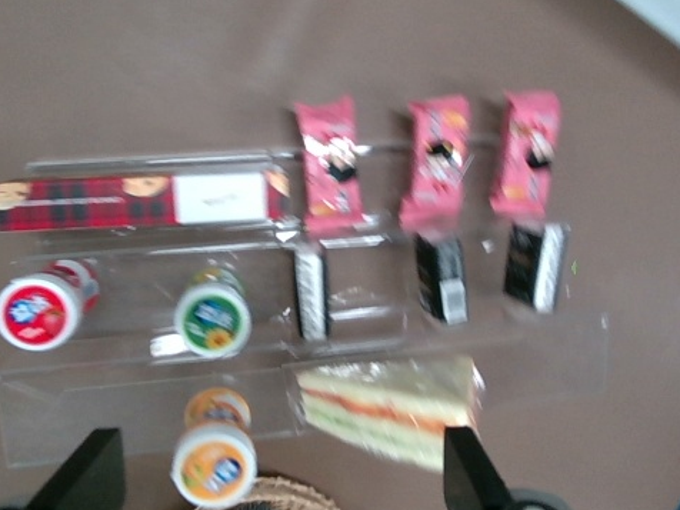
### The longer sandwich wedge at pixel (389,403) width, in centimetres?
8 cm.

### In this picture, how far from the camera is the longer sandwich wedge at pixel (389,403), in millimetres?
401 mm.

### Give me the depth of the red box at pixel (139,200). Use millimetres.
454 mm.

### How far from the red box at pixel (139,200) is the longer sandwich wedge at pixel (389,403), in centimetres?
26 cm.

